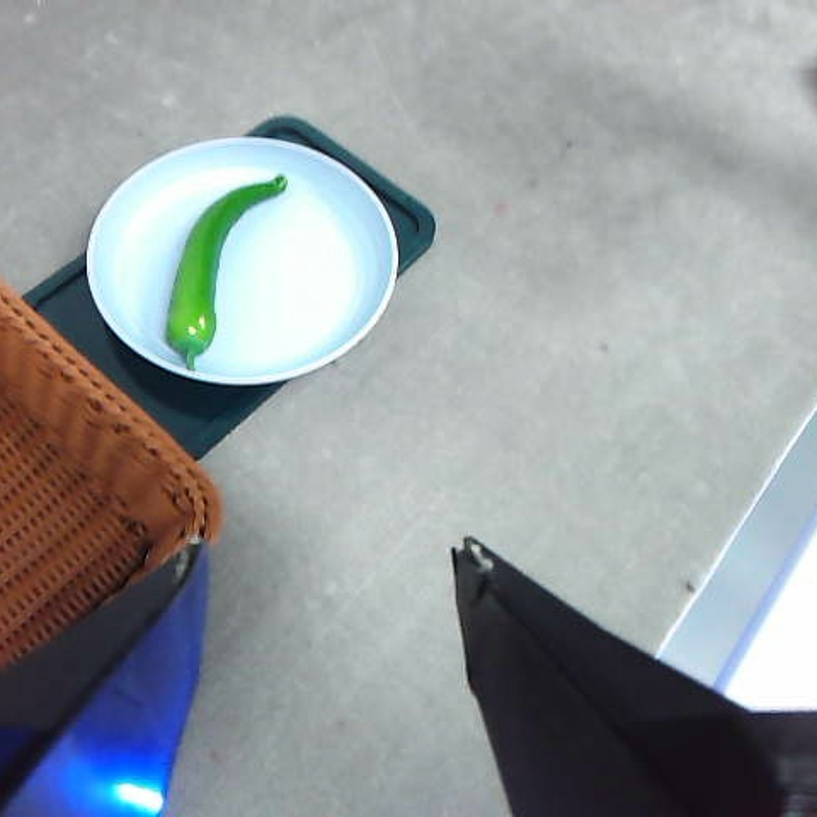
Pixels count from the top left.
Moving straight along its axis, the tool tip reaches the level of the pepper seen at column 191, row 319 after 13.9 inches.
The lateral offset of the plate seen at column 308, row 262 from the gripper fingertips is 0.7 inches to the left.
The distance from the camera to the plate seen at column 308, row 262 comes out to 21.0 inches.
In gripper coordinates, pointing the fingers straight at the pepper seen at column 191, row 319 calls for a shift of 3.5 inches to the left and 1.7 inches down.
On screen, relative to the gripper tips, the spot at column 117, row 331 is higher.
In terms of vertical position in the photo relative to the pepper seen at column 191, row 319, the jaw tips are further down.
